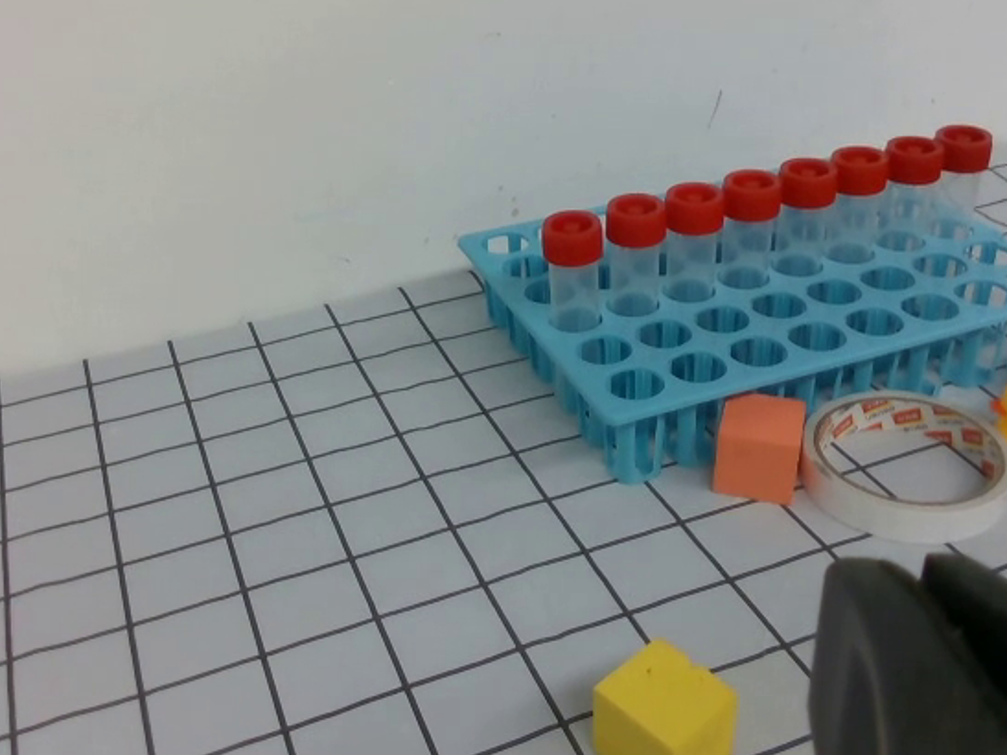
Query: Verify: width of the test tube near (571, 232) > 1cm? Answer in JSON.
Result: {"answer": true}
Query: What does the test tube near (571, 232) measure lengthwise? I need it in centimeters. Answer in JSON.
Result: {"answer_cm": 5.8}
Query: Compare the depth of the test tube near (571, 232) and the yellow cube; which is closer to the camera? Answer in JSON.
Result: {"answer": "yellow cube"}
